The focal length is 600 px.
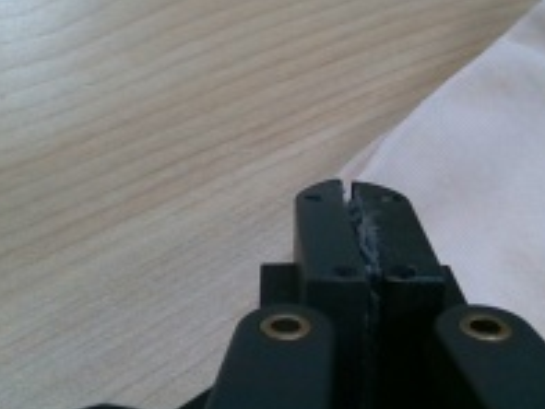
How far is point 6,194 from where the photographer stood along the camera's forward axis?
0.441 ft

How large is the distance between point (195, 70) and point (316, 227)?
8.7cm

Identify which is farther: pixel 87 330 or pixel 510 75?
pixel 510 75

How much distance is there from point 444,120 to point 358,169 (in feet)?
0.09

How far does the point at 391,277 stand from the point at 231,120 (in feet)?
0.29

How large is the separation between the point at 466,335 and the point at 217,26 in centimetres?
13.5

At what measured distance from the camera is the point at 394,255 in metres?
0.09

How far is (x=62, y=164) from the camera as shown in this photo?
142 millimetres

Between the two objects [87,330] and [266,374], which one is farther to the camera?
[87,330]

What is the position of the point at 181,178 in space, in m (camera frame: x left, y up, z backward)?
(0.022, 0.006, -0.146)

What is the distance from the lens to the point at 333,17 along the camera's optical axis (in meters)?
0.20

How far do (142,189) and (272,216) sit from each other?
0.03 m

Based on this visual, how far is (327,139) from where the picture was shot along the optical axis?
0.537ft

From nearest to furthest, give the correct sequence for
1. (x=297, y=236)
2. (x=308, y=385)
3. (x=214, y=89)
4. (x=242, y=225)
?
(x=308, y=385) → (x=297, y=236) → (x=242, y=225) → (x=214, y=89)

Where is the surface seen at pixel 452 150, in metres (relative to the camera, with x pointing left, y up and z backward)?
(-0.047, 0.014, -0.155)

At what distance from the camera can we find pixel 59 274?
126mm

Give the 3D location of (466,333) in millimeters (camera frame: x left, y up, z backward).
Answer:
(-24, -16, -73)

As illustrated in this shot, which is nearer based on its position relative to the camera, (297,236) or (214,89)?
(297,236)

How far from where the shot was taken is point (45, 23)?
167 millimetres

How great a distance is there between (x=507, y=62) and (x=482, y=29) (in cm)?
3.9

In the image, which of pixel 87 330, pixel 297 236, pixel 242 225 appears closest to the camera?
pixel 297 236

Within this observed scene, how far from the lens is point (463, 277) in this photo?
0.13 metres

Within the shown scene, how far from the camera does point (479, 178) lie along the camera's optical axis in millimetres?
156
